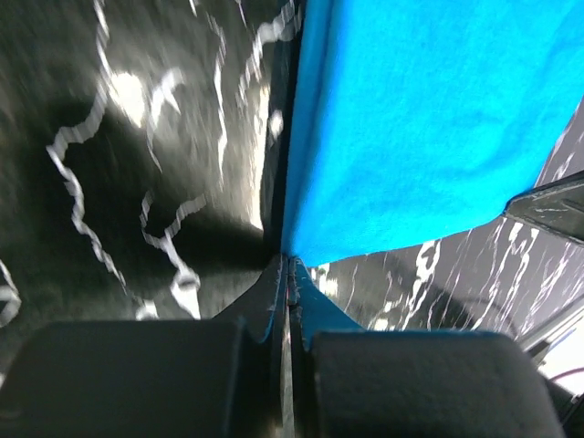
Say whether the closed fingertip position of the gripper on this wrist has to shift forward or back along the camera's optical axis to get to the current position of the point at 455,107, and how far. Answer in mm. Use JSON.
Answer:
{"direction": "forward", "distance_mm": 24}

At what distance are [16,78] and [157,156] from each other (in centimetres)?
3.7

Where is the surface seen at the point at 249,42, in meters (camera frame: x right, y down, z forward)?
(-0.014, -0.056, 0.109)

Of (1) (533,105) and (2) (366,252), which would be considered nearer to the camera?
(2) (366,252)

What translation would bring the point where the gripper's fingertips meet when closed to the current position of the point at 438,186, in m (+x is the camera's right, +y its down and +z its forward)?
(0.079, -0.038, 0.039)

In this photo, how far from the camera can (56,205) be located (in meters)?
0.10

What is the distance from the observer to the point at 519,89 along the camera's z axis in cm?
19.8

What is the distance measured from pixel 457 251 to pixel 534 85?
0.11 m

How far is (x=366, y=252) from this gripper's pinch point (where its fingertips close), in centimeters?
4.9

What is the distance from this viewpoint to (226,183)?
12.4cm

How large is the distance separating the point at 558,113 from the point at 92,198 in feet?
0.87

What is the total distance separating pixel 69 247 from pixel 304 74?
92 mm

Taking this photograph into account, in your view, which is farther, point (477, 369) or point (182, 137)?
point (182, 137)

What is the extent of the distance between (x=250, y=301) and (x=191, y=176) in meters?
0.05

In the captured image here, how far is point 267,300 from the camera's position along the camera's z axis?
0.10 meters

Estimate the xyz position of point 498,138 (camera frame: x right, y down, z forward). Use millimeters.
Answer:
(118, -48, 203)

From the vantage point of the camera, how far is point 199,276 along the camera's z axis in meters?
0.13

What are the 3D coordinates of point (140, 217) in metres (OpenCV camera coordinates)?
(-0.048, -0.001, 0.111)

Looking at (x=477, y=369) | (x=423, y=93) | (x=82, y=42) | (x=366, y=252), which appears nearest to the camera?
(x=477, y=369)

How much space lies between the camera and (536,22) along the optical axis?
0.18m

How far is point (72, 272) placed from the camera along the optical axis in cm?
10.5

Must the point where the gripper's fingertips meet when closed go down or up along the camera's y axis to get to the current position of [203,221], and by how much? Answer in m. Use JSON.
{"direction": "up", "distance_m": 0.020}

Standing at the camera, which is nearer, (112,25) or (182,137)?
(112,25)

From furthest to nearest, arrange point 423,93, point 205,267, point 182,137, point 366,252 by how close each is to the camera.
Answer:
point 366,252
point 423,93
point 205,267
point 182,137

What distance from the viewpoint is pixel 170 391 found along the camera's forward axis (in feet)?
0.10

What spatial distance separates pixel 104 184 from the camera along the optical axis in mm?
101

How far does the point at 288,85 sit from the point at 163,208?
0.06 m
